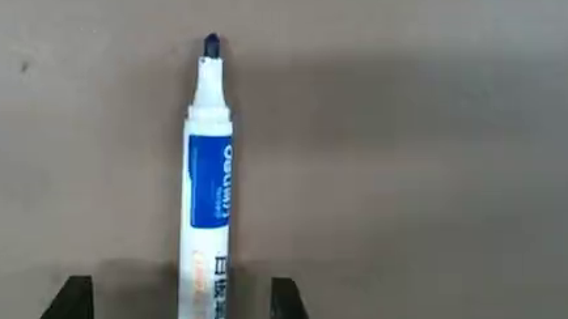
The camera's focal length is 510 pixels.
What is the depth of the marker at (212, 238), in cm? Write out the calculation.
Physical span ≈ 1.5 cm
Edge pixels: (180, 237), (230, 239)
Apparent span = √((230 - 180)² + (239 - 237)²) = 50 px
Distance = focal length · physical span / apparent span = 510 · 1.5 / 50 = 15.3 cm
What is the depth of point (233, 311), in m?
0.167
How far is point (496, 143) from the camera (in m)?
0.162
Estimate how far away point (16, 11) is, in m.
0.161
